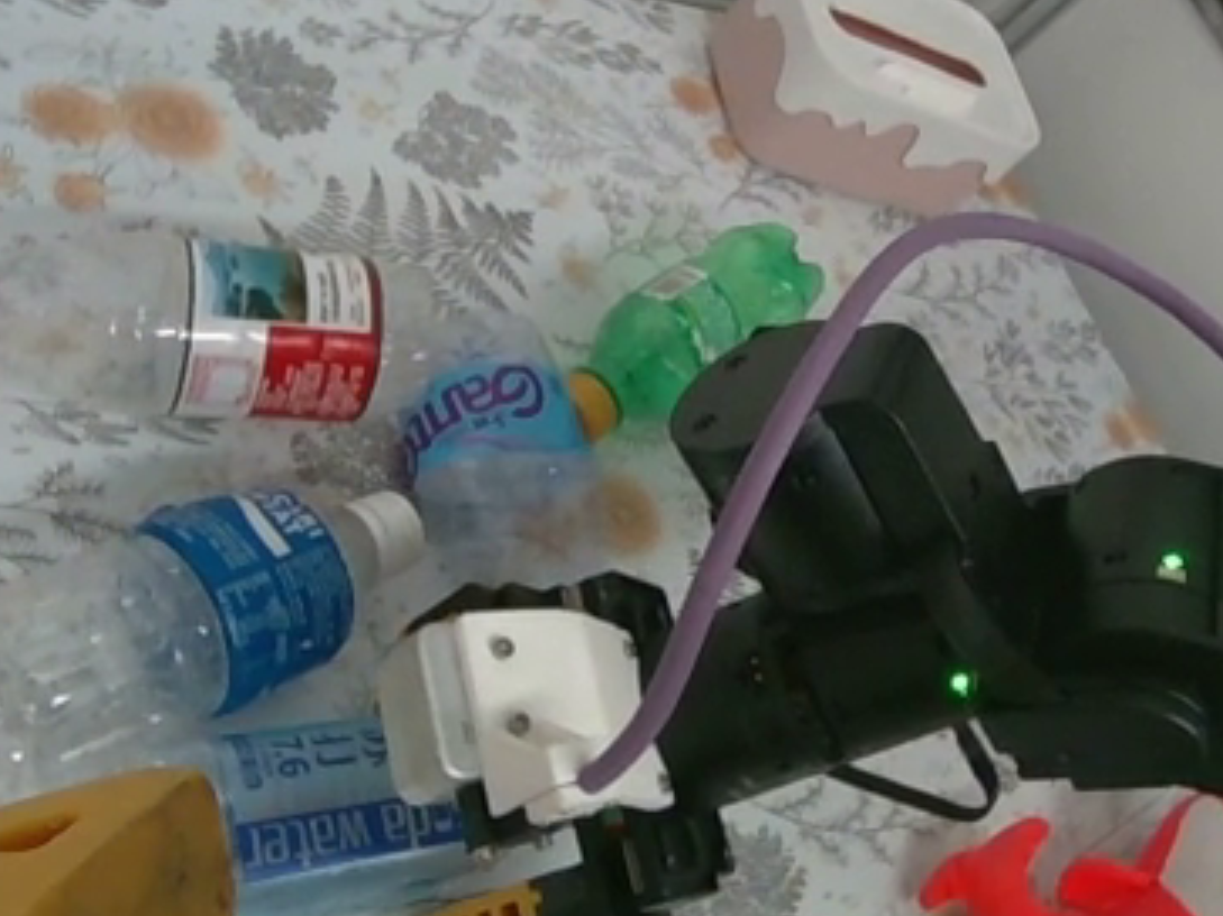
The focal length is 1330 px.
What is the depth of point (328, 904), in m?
0.394
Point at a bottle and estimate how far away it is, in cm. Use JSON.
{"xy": [42, 685], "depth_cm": 37.7}
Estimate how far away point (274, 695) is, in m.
0.448
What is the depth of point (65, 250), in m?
0.488
